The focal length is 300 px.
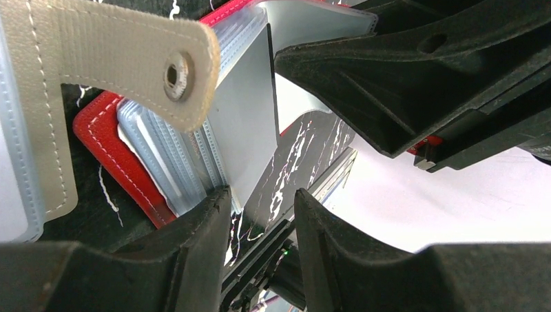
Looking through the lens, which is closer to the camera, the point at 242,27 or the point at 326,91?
the point at 242,27

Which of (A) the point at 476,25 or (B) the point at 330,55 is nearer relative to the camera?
(A) the point at 476,25

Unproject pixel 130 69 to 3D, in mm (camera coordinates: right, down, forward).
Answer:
(-34, -20, 68)

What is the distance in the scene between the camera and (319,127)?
1.048 ft

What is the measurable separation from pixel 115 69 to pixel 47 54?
17 millimetres

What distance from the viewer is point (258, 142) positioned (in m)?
0.16

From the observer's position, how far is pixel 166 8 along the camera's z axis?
10.0 cm

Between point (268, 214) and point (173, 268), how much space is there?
0.24 metres

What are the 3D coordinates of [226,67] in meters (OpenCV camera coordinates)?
(-0.018, -0.033, 0.111)

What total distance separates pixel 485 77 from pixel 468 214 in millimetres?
500

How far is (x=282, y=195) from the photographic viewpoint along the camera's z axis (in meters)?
0.30

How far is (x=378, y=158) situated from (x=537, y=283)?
21.69 inches

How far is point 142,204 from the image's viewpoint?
4.72 inches

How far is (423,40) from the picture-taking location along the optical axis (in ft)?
0.35

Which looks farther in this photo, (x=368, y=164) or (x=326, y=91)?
(x=368, y=164)

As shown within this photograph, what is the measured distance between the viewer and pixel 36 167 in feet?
0.26

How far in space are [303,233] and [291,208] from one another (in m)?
0.25

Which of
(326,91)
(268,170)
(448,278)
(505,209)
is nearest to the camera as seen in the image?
(448,278)

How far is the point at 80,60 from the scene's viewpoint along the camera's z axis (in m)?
0.07

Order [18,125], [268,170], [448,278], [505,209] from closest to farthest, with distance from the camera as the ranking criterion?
[448,278] < [18,125] < [268,170] < [505,209]

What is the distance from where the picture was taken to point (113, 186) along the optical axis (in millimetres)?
112

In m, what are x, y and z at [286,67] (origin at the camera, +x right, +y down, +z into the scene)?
(0.005, -0.045, 0.152)

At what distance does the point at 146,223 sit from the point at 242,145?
5.9cm
